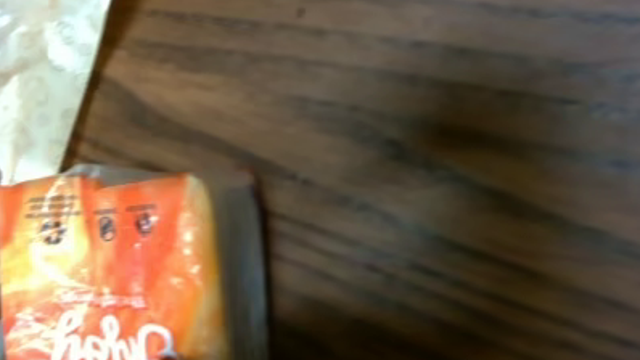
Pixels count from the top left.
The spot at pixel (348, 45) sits 4in from the camera.
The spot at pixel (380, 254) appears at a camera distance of 4in.
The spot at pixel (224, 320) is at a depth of 4in.
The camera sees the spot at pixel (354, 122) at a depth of 4in.
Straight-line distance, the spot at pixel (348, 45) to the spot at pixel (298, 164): 1in.
